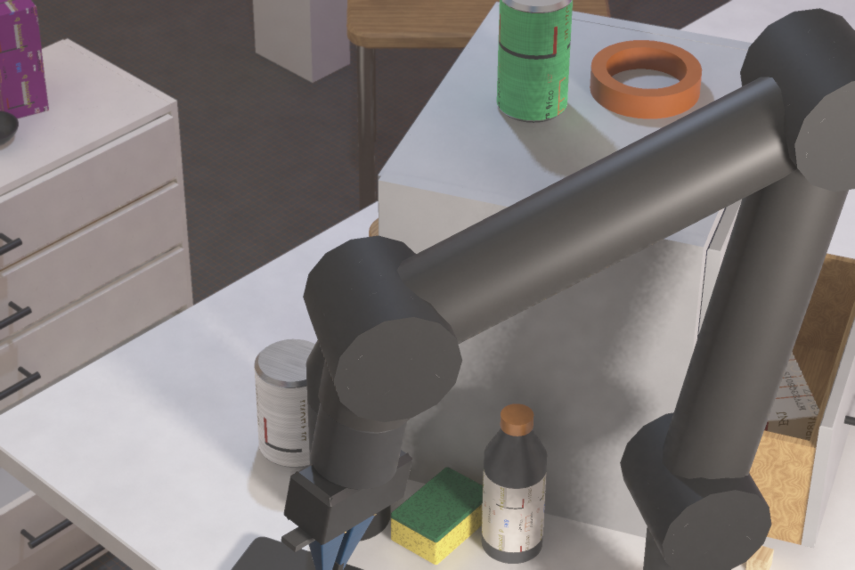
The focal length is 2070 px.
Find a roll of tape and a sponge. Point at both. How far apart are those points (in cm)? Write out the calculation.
Roll of tape: at (642, 97), depth ≈ 190.8 cm
Sponge: at (438, 516), depth ≈ 194.4 cm
Gap in the image plane ≈ 43.2 cm
Depth gap = 194.4 − 190.8 = 3.6 cm
Straight-line distance = √(gap in the image plane² + depth gap²) = √(43.2² + 3.6²) = 43.3 cm
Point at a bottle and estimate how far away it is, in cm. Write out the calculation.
Pixel: (514, 489)
Opposite edges: (483, 482), (545, 484)
Size in pixels = √((545 − 483)² + (484 − 482)²) = 62 px
True size ≈ 5.7 cm
Depth = focal length × true size / size in pixels = 2070 × 5.7 / 62 = 190.3 cm
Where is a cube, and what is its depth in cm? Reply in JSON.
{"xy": [761, 559], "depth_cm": 192.2}
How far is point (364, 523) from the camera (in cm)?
165.4
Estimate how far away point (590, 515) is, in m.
1.980
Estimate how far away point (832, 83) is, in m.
1.461
